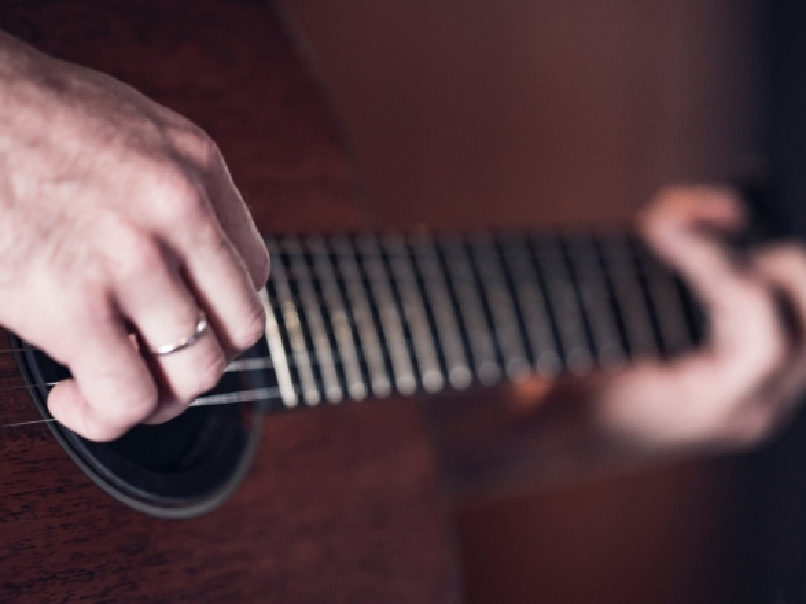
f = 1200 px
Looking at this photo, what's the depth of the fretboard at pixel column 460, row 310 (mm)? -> 567 millimeters.
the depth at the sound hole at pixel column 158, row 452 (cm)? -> 40.3 centimeters.
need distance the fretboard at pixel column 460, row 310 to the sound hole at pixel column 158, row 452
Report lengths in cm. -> 20.9 centimeters.
